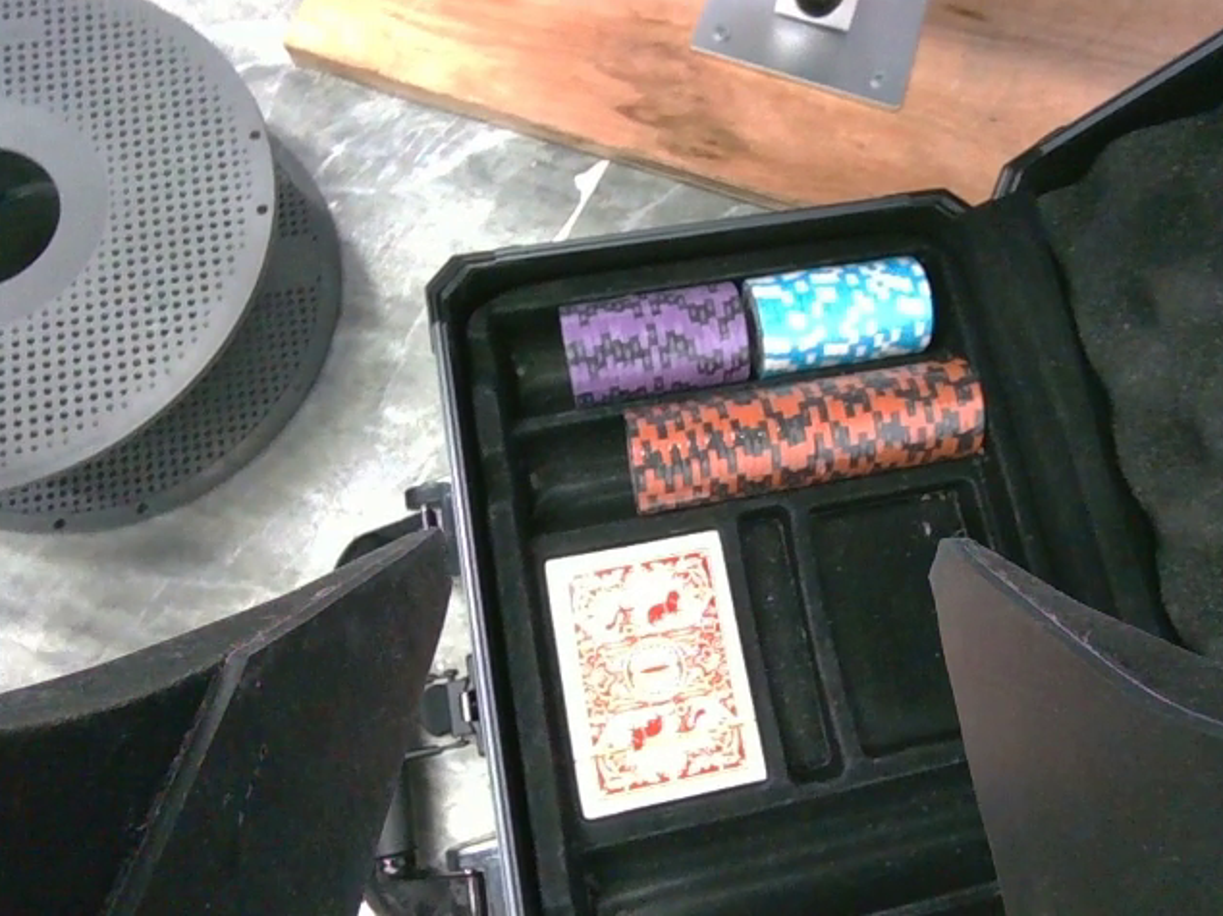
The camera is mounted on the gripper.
- Find the distance between the card deck and the camera.
A: 0.461 m
B: 0.132 m
C: 0.201 m
D: 0.304 m
- D
- How much is the distance from the card deck at (x=645, y=621) to the grey spool at (x=76, y=134)?
A: 0.116 m
B: 0.176 m
C: 0.266 m
- C
- Could a parallel gripper set to 0.05 m close around the card deck?
A: No
B: Yes
- A
